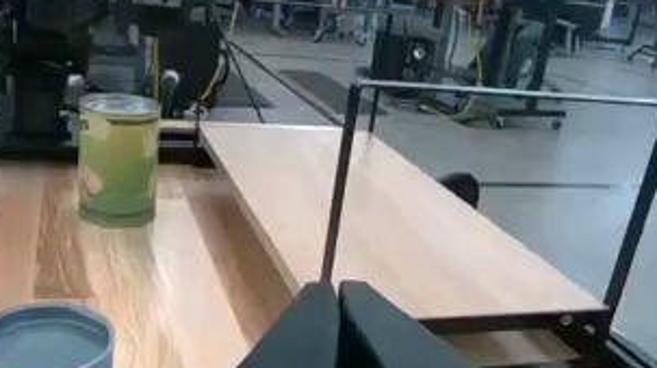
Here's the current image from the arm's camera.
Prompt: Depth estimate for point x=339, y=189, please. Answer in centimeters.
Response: The camera is 36.6 centimeters from point x=339, y=189.

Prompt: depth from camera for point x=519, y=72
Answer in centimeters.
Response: Somewhere near 477.1 centimeters.

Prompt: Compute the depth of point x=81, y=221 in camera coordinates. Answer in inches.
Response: The depth is 23.0 inches.

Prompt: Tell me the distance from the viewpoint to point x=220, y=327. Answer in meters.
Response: I'd estimate 0.461 meters.

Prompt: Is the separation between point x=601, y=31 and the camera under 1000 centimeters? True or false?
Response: True.

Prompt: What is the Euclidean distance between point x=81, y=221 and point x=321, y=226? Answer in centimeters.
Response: Straight line: 21.1 centimeters.

